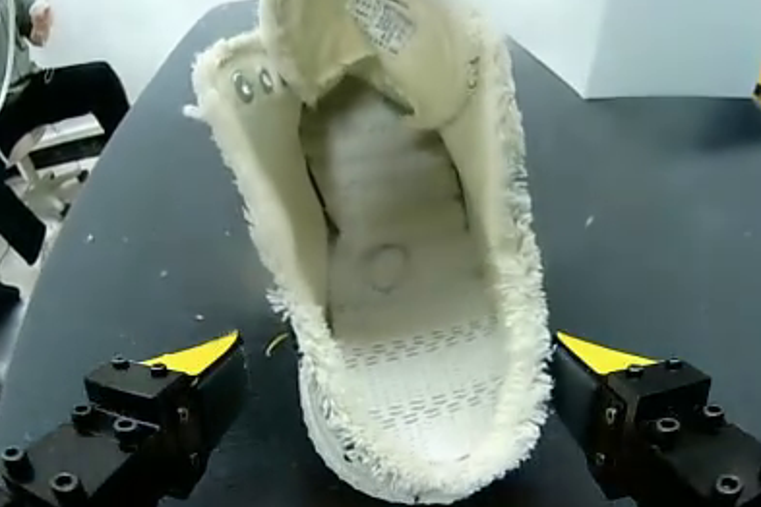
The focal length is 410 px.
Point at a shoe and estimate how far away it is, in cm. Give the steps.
Position in the image: (419, 399)
Edges: (267, 266), (524, 173)
Apparent size = sqrt((524 - 267)^2 + (266 - 173)^2) = 273 px
True size ≈ 7.6 cm
Depth = focal length * true size / apparent size = 410 * 7.6 / 273 = 11.4 cm
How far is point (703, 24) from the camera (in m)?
0.268
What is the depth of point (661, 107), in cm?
30.3
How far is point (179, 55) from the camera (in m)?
0.385
